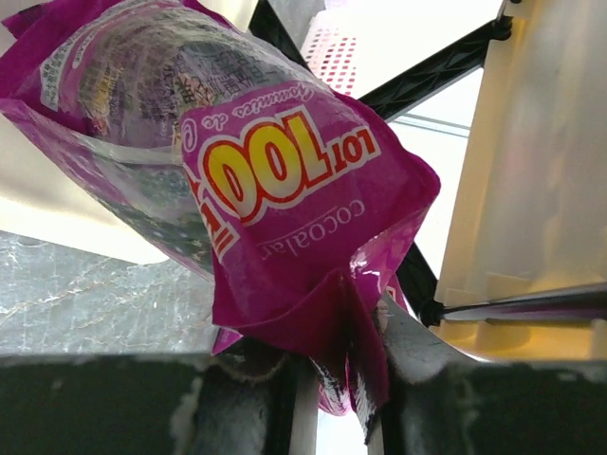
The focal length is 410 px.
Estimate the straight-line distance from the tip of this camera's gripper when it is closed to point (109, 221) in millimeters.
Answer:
141

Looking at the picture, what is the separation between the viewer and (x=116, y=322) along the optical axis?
0.302 metres

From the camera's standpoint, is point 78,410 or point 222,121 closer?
point 78,410

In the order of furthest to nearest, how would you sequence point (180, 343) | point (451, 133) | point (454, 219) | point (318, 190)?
point (451, 133), point (180, 343), point (454, 219), point (318, 190)

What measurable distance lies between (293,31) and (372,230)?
1.632 ft

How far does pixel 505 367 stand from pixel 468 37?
12.71 inches

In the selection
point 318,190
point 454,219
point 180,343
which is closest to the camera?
point 318,190

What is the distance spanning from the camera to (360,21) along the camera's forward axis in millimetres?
535

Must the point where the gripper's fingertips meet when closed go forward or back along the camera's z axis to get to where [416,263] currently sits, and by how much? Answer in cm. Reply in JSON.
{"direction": "forward", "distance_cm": 13.7}

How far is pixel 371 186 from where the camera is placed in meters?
0.089

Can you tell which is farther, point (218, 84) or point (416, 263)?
point (416, 263)

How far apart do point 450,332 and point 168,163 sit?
186mm

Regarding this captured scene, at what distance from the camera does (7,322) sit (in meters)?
0.214

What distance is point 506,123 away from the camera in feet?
0.868

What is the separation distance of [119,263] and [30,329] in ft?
0.225

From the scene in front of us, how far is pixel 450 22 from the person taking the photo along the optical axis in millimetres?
592

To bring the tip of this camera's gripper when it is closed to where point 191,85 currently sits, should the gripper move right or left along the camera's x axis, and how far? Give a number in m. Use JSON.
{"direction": "left", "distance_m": 0.038}

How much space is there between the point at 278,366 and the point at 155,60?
0.072 meters

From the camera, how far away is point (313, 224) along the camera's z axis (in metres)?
0.086

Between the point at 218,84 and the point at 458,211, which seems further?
the point at 458,211

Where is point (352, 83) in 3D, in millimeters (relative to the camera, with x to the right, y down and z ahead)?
(58, -168, 476)

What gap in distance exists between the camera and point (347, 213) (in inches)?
3.40

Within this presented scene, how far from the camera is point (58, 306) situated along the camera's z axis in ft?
0.802

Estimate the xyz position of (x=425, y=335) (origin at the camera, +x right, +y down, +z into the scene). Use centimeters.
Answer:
(2.7, 2.4, 8.8)

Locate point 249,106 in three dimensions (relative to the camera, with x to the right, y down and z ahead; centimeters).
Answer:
(-1.1, -2.6, 8.9)

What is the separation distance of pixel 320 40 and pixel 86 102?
1.606 feet

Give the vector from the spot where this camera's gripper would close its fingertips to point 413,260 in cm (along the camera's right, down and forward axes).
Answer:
(6.5, 0.4, 13.8)
